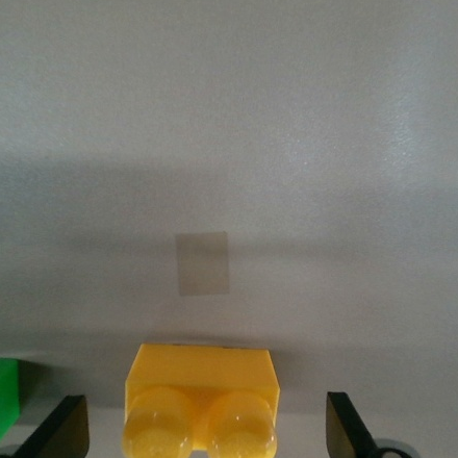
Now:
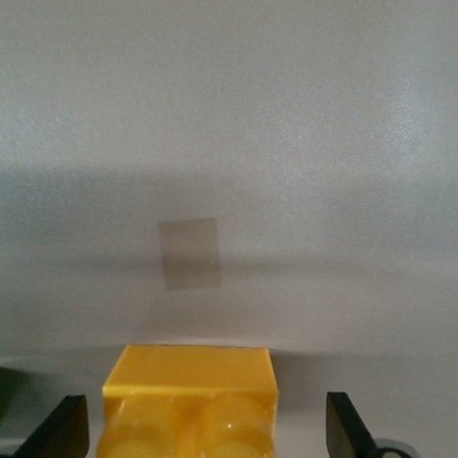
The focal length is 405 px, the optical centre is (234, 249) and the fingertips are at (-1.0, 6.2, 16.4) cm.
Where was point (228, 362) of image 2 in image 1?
[234, 362]
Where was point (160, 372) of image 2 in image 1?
[174, 368]
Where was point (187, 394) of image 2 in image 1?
[198, 388]
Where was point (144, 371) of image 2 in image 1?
[159, 367]
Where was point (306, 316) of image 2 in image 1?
[305, 321]
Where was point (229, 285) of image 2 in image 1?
[236, 292]
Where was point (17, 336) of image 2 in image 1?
[40, 333]
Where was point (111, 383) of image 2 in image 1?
[131, 377]
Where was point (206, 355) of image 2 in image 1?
[214, 354]
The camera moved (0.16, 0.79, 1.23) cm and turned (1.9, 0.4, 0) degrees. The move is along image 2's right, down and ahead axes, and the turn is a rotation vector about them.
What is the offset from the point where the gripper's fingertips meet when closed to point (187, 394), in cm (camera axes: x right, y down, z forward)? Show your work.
Match in image 1: (198, 388)
Lens distortion: small
With the camera's turn undone = (198, 388) rotated by (-1.9, -0.4, 0) degrees = (195, 403)
Shift in y = 403 - 394 = 9 px, too small to triangulate
Depth ≈ 14.4 cm
Right of the camera = (x - centre x) · depth / focal length = (187 - 234) · 14.4 / 405 = -1.7 cm
Down from the camera = (y - centre y) · depth / focal length = (394 - 249) · 14.4 / 405 = 5.2 cm
From the fingertips = (right, down, depth) - fingertips = (-1.7, 5.2, 14.4) - (-1.0, 6.2, 16.4) = (-0.7, -1.0, -2.0) cm
Between the fingers? maybe
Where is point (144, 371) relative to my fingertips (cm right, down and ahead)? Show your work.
Match in image 1: (159, 367)
Lens distortion: small
With the camera's turn undone = (159, 367) rotated by (-1.9, -0.4, 0) degrees = (155, 382)
Shift in x = 155 - 144 = 11 px
Pixels from centre = 155 - 234 = -79 px
Depth = (focal length · move right - pixels from centre · move ahead) / shift = (405 · 0.16 - (-79) · 1.23) / 11 = (64.8 - (-97.17)) / 11 = 161.97 / 11 = 14.7 cm
Right of the camera = (x - centre x) · depth / focal length = (144 - 234) · 14.7 / 405 = -3.3 cm
Down from the camera = (y - centre y) · depth / focal length = (371 - 249) · 14.7 / 405 = 4.4 cm
From the fingertips = (right, down, depth) - fingertips = (-3.3, 4.4, 14.7) - (-1.0, 6.2, 16.4) = (-2.3, -1.8, -1.7) cm
Between the fingers? no
